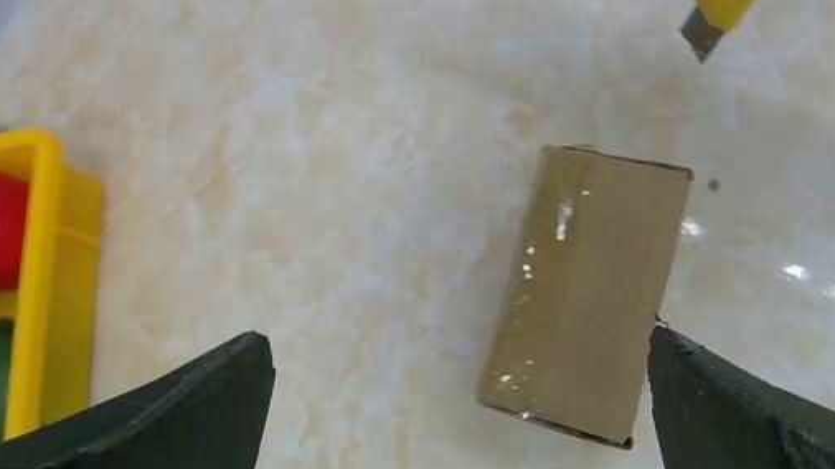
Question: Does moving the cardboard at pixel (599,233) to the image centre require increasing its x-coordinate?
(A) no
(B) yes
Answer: (A) no

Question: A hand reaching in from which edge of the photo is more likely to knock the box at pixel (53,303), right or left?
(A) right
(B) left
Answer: (B) left

